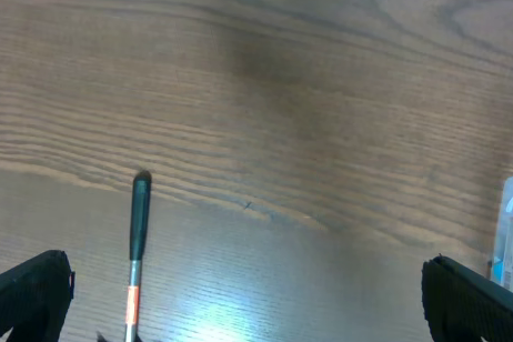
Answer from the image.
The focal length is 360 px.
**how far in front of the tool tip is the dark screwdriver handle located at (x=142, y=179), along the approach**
9.6 inches.

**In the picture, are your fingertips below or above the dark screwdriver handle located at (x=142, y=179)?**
Below.

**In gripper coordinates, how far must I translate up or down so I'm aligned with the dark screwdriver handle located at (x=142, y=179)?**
Down by 4.7 inches.

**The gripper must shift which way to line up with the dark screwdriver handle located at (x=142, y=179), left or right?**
Left.

